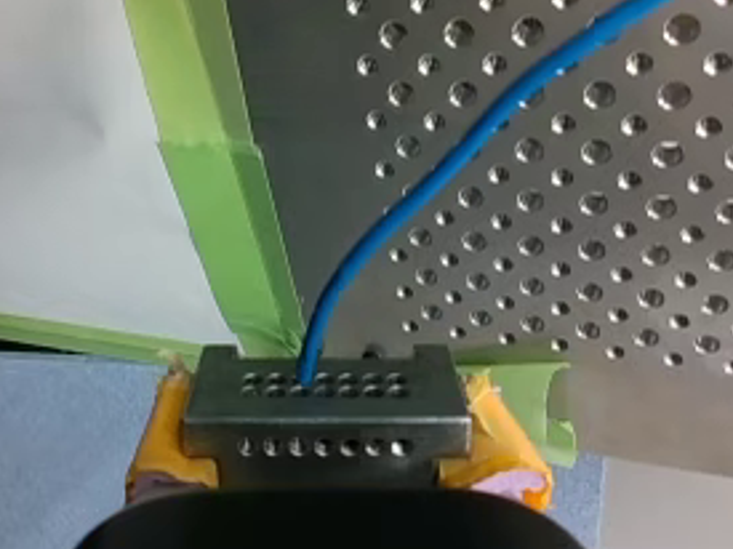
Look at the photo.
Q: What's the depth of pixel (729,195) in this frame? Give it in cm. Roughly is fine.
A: 26 cm
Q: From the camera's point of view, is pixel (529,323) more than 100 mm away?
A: Yes
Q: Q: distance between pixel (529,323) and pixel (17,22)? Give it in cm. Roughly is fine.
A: 23 cm
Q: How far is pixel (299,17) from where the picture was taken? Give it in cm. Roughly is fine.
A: 26 cm
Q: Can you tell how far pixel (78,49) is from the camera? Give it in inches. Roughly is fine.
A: 12 in
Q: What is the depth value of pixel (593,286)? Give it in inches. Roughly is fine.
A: 12 in
